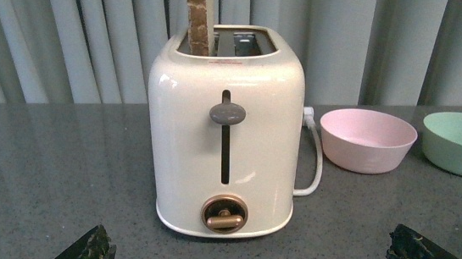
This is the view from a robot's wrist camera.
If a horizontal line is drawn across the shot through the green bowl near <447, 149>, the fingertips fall below it.
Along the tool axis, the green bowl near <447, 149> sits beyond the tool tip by 28.1 centimeters.
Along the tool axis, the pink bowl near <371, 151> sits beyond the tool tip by 26.3 centimeters.
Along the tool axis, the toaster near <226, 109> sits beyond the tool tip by 12.9 centimeters.
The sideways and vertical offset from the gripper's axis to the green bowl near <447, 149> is 27.5 centimeters to the right and 12.4 centimeters down.
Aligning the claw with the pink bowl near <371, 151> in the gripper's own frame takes 17.3 centimeters to the right and 11.8 centimeters down.
